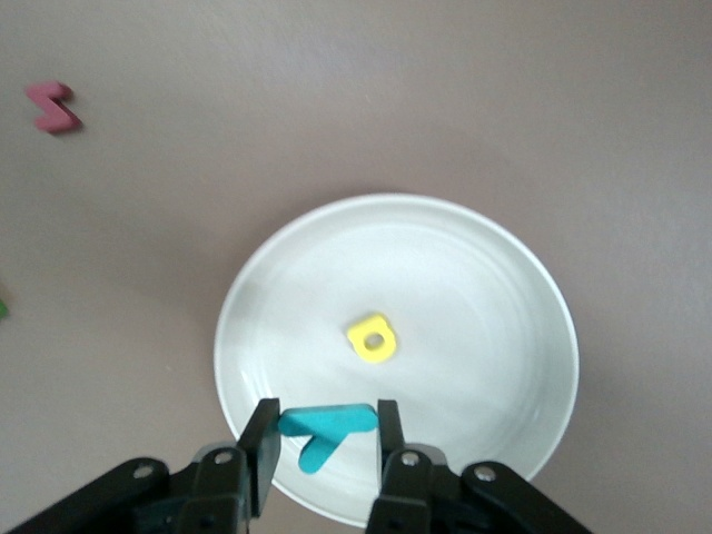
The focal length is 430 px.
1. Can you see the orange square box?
No
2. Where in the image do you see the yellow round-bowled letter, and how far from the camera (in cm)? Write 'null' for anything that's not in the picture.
(372, 336), 25.2 centimetres
